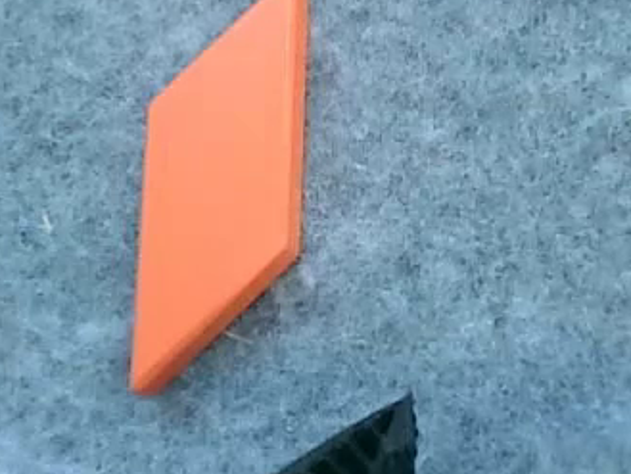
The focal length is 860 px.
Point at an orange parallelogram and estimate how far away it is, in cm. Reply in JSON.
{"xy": [225, 127], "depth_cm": 14.2}
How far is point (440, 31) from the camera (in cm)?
14.8
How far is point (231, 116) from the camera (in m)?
0.142
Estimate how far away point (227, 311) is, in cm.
13.8
